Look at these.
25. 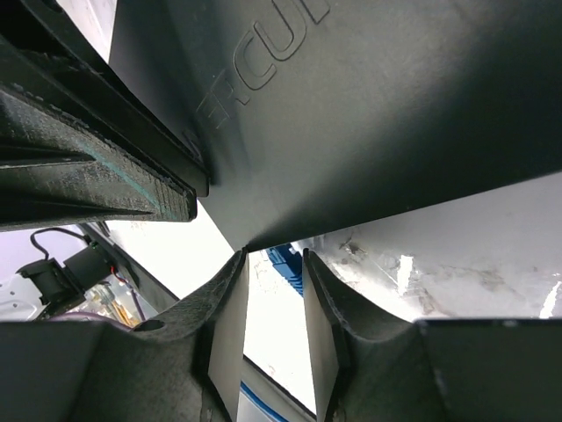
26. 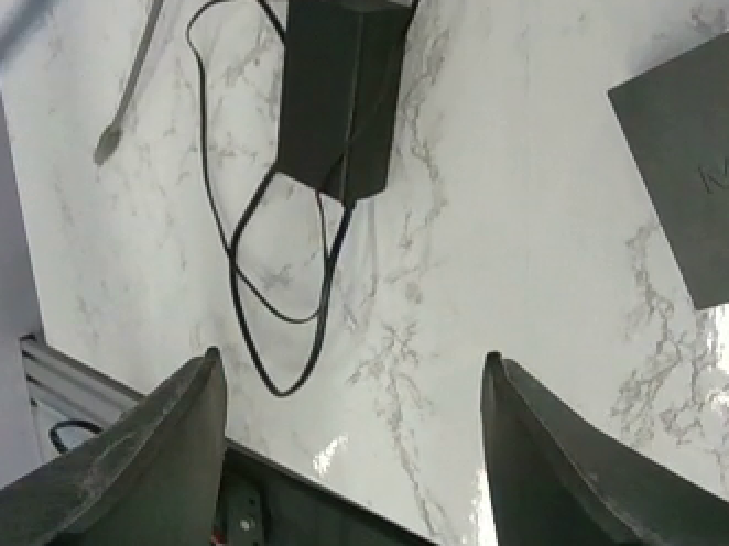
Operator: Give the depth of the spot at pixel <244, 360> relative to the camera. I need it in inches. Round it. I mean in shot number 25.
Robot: That's 14 inches.
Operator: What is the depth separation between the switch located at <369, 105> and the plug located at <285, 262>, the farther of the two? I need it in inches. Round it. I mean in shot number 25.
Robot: I'd say 3 inches.
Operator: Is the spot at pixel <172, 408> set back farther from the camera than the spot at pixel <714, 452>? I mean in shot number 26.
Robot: nope
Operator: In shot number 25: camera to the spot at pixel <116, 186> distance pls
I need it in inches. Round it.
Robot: 4 inches or so.
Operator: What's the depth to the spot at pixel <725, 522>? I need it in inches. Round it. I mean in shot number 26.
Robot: Roughly 3 inches from the viewpoint.
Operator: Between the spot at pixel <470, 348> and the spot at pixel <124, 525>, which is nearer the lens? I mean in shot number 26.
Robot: The spot at pixel <124, 525>, it seems.
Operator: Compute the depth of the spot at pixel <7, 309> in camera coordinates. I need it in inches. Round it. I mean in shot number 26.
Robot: It's roughly 36 inches from the lens.
